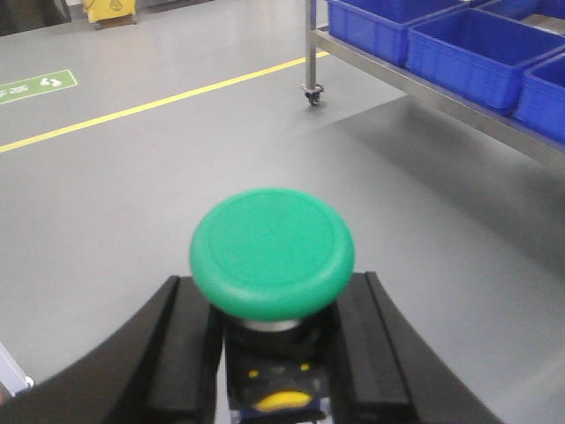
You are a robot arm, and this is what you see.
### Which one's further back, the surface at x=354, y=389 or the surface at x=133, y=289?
The surface at x=133, y=289 is deeper.

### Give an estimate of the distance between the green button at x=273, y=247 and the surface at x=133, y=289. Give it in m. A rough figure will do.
Roughly 1.4 m.

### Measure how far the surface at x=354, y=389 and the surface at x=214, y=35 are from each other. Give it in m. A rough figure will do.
Straight line: 3.2 m.

